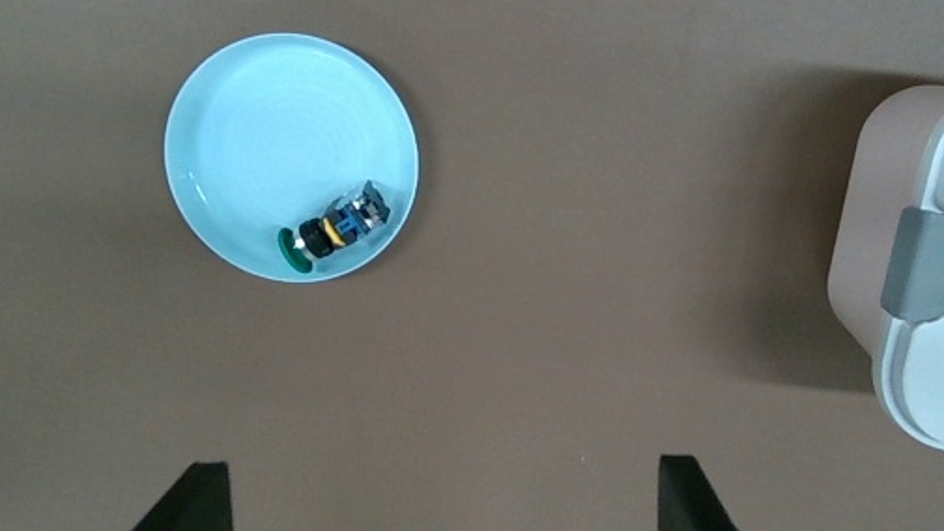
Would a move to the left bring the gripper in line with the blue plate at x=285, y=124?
Yep.
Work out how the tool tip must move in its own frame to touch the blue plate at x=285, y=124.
Left 5.8 in, up 3.3 in, forward 15.1 in.
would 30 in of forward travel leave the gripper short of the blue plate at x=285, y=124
Nope.
